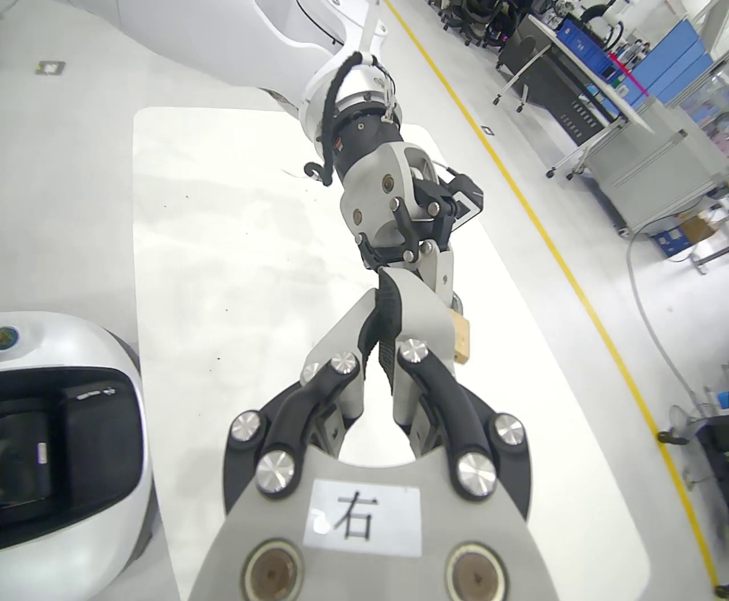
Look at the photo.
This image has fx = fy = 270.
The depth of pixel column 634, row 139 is 2341 mm.
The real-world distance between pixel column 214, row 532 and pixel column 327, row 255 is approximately 358 mm.
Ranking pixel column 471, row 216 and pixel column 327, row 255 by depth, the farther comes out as pixel column 327, row 255.
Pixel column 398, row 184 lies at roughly 172 mm from the camera.
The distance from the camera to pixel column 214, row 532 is 246 mm.
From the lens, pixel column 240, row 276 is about 369 mm away.
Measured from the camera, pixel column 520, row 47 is 3279 mm away.
